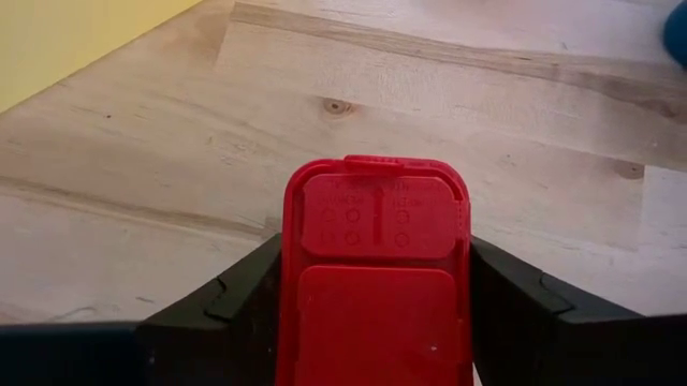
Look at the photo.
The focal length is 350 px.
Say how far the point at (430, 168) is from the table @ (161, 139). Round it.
Roughly 14 centimeters
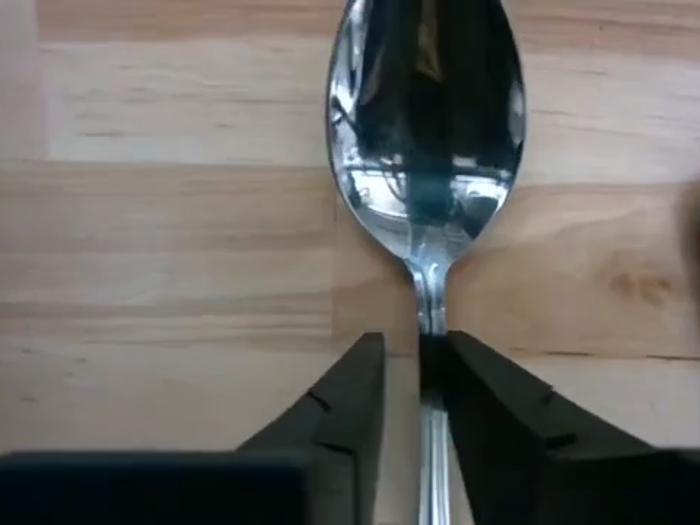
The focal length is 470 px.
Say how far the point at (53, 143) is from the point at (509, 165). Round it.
Roughly 10 centimeters
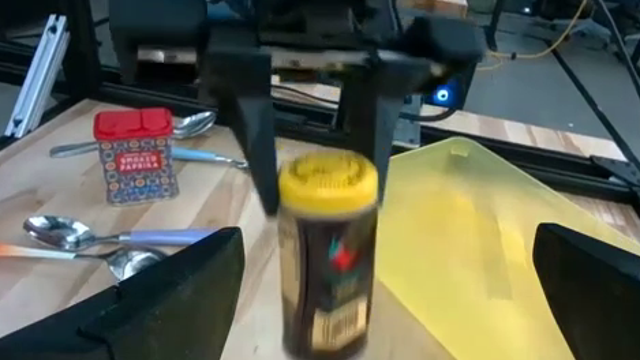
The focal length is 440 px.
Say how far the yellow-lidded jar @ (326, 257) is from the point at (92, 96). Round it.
Roughly 52 centimeters
